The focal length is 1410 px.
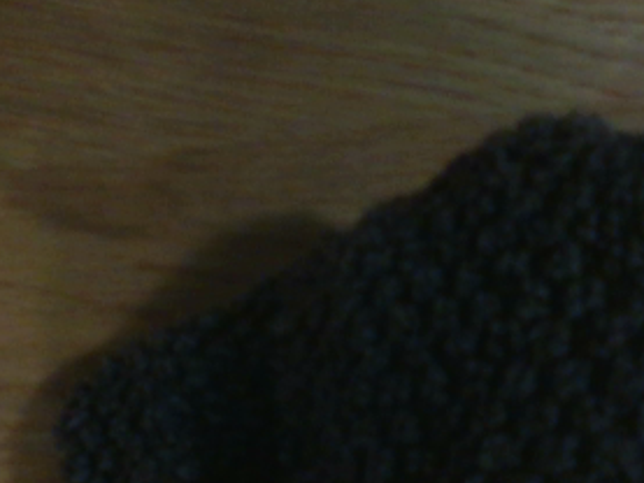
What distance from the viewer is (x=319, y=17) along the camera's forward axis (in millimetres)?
219

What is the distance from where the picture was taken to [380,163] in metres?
0.215

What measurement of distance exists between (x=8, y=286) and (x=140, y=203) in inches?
0.92

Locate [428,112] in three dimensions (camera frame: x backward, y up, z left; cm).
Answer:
(-21.6, 2.0, -1.6)

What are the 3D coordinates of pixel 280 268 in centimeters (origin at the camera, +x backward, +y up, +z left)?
(-21.1, -0.4, 0.6)

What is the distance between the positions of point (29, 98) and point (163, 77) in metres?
0.021

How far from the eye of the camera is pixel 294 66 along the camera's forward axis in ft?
0.714

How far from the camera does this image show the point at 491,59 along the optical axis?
0.218 meters

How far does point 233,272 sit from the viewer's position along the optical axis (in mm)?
211

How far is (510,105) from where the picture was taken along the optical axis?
0.711ft

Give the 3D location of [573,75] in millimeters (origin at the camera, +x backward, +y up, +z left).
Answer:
(-217, 26, -39)

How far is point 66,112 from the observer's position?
0.710 feet

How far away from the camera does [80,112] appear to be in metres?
0.216

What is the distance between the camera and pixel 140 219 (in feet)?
0.699
